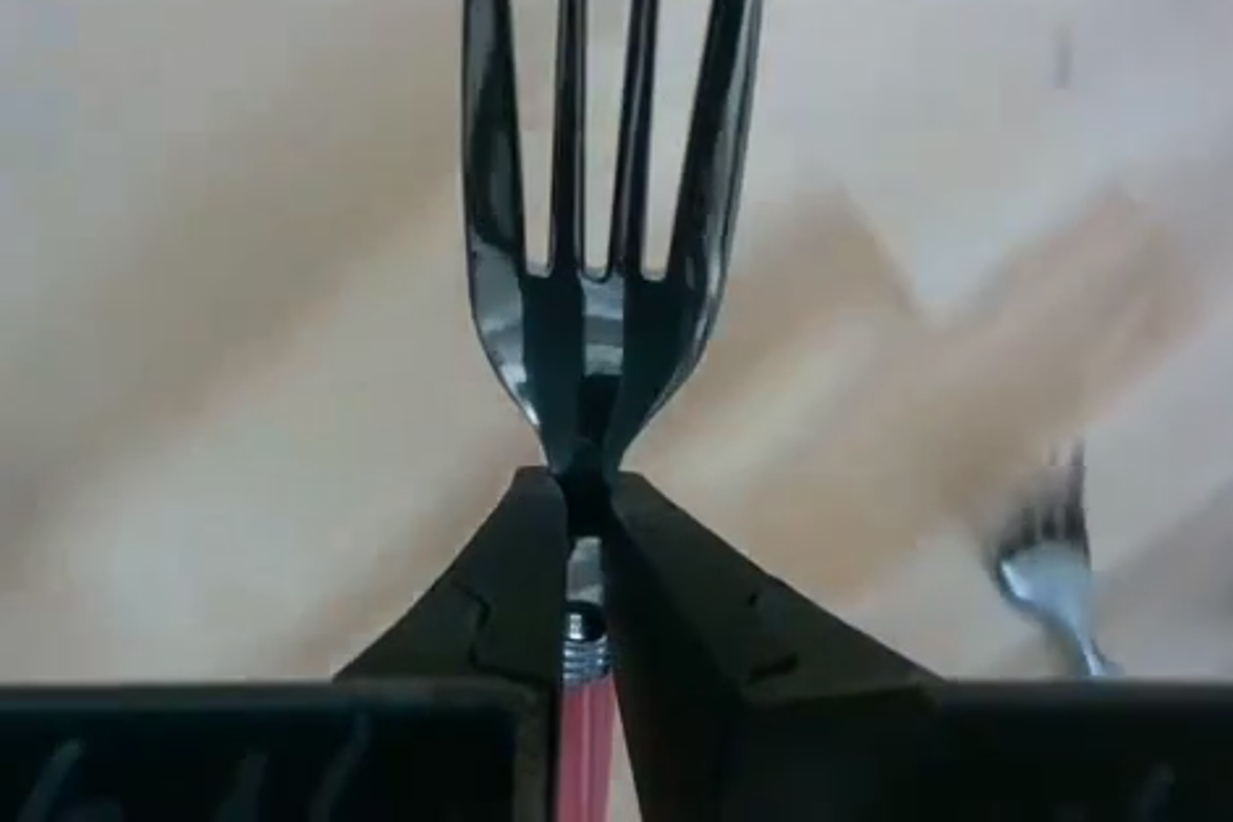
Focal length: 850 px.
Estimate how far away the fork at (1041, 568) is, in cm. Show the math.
Real size ~ 2.5 cm
Endpoints: (995, 576), (1091, 560)
Size in pixels = sqrt((1091 - 995)**2 + (576 - 560)**2) = 97 px
Depth = focal length * real size / size in pixels = 850 * 2.5 / 97 = 21.9 cm
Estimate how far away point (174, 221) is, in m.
0.16
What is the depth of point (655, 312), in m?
0.09
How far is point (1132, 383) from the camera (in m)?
0.19
